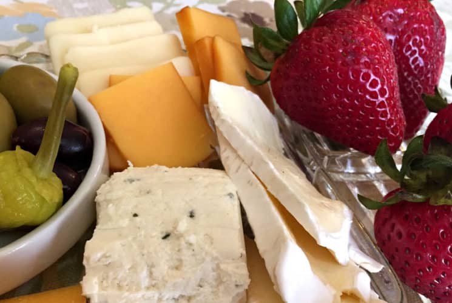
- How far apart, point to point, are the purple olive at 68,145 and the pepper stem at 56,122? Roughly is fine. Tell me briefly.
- About 2 centimetres apart.
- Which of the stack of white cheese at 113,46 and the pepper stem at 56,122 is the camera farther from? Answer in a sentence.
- The stack of white cheese is farther.
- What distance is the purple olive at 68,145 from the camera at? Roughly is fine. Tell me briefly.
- Maybe 23 centimetres.
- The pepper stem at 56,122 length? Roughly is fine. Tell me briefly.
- Approximately 3 centimetres.
